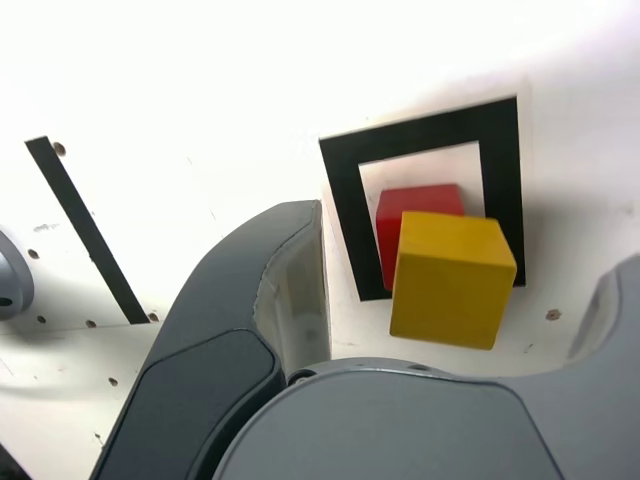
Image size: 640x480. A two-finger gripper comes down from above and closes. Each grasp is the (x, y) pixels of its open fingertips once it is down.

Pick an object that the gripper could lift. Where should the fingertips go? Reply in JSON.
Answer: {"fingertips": [[369, 258], [520, 269]]}

